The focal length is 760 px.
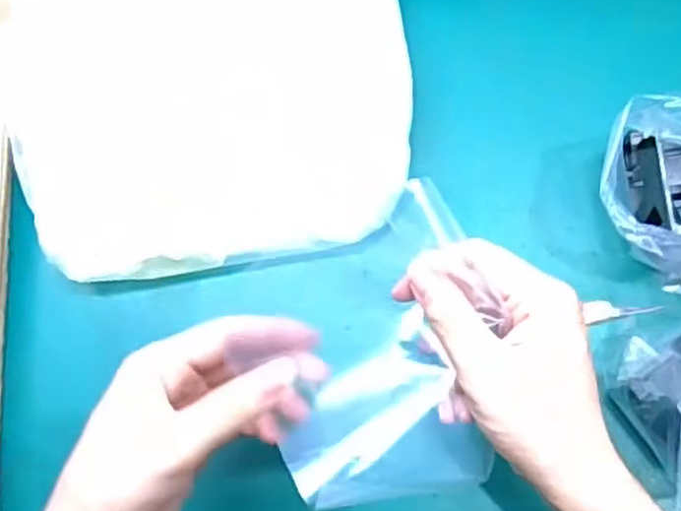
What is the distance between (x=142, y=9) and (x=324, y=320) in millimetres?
235

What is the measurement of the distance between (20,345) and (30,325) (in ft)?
0.05

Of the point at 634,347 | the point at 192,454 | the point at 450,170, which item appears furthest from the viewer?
the point at 450,170

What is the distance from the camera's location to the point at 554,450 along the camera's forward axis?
325 mm

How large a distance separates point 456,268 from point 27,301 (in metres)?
0.29

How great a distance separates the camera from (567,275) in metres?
0.47

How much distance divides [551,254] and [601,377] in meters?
0.08

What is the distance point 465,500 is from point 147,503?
0.645 ft

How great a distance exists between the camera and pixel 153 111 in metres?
0.52

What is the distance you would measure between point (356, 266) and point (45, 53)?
0.760 feet

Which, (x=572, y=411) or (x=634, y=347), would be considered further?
(x=634, y=347)

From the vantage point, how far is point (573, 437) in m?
0.33

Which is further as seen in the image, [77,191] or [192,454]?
[77,191]

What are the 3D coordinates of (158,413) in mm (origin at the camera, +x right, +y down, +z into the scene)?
(-81, 72, 343)

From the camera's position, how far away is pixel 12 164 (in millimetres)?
469

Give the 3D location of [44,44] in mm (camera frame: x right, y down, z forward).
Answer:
(-180, -126, 497)

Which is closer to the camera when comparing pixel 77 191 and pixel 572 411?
pixel 572 411

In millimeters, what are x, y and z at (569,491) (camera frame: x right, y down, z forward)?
(102, 105, 322)

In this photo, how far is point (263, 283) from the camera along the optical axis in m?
0.49

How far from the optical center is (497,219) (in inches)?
18.94

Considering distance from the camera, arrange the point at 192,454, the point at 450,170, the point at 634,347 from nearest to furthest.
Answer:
the point at 192,454, the point at 634,347, the point at 450,170

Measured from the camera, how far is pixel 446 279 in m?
0.34

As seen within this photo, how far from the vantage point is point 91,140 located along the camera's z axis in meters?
0.49
